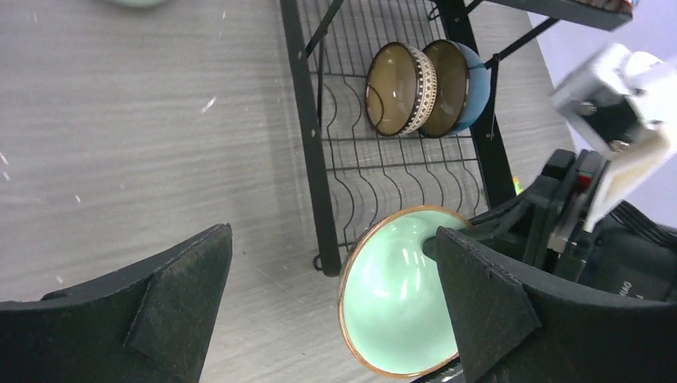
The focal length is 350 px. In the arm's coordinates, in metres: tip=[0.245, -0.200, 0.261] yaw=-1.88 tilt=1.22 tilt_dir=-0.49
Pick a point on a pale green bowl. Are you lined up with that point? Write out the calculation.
Pale green bowl: at (395, 307)
Spot straight below the gripper: (232, 275)
Gap right in the image ≈ 0.098 m
Gap up in the image ≈ -0.032 m
Image right, in the arm's axes = (cos(yaw), sin(yaw)) = (cos(-1.88), sin(-1.88)) = (-0.304, -0.953)
Image up, in the arm's axes = (-sin(yaw), cos(yaw)) = (0.953, -0.304)
Move = gap right · image right + gap up · image up = 0.098 · (-0.304, -0.953) + (-0.032) · (0.953, -0.304) = (-0.060, -0.084) m
Goal = tip + move = (0.245, -0.200) + (-0.060, -0.084) = (0.185, -0.284) m
Distance to move = √((-0.060)² + (-0.084)²) = 0.103 m
Lined up (within 0.02 m)? 0.103 ≥ 0.02, so no
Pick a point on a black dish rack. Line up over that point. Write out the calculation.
Black dish rack: at (306, 120)
Spot straight below the gripper: (232, 275)
Gap right in the image ≈ 0.055 m
Gap up in the image ≈ 0.166 m
Image right, in the arm's axes = (cos(yaw), sin(yaw)) = (cos(-1.88), sin(-1.88)) = (-0.304, -0.953)
Image up, in the arm's axes = (-sin(yaw), cos(yaw)) = (0.953, -0.304)
Move = gap right · image right + gap up · image up = 0.055 · (-0.304, -0.953) + 0.166 · (0.953, -0.304) = (0.141, -0.103) m
Goal = tip + move = (0.245, -0.200) + (0.141, -0.103) = (0.386, -0.303) m
Distance to move = √(0.141² + (-0.103)²) = 0.175 m
Lined up already (within 0.02 m)? 0.175 ≥ 0.02, so no
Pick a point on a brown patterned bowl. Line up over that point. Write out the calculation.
Brown patterned bowl: at (397, 88)
Spot straight below the gripper: (232, 275)
Gap right in the image ≈ 0.173 m
Gap up in the image ≈ 0.236 m
Image right, in the arm's axes = (cos(yaw), sin(yaw)) = (cos(-1.88), sin(-1.88)) = (-0.304, -0.953)
Image up, in the arm's axes = (-sin(yaw), cos(yaw)) = (0.953, -0.304)
Move = gap right · image right + gap up · image up = 0.173 · (-0.304, -0.953) + 0.236 · (0.953, -0.304) = (0.172, -0.237) m
Goal = tip + move = (0.245, -0.200) + (0.172, -0.237) = (0.417, -0.437) m
Distance to move = √(0.172² + (-0.237)²) = 0.293 m
Lined up already (within 0.02 m)? 0.293 ≥ 0.02, so no
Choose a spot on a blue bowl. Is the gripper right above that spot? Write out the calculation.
Blue bowl: at (459, 84)
Spot straight below the gripper: (232, 275)
Gap right in the image ≈ 0.214 m
Gap up in the image ≈ 0.214 m
Image right, in the arm's axes = (cos(yaw), sin(yaw)) = (cos(-1.88), sin(-1.88)) = (-0.304, -0.953)
Image up, in the arm's axes = (-sin(yaw), cos(yaw)) = (0.953, -0.304)
Move = gap right · image right + gap up · image up = 0.214 · (-0.304, -0.953) + 0.214 · (0.953, -0.304) = (0.139, -0.269) m
Goal = tip + move = (0.245, -0.200) + (0.139, -0.269) = (0.384, -0.469) m
Distance to move = √(0.139² + (-0.269)²) = 0.303 m
Lined up (within 0.02 m)? 0.303 ≥ 0.02, so no
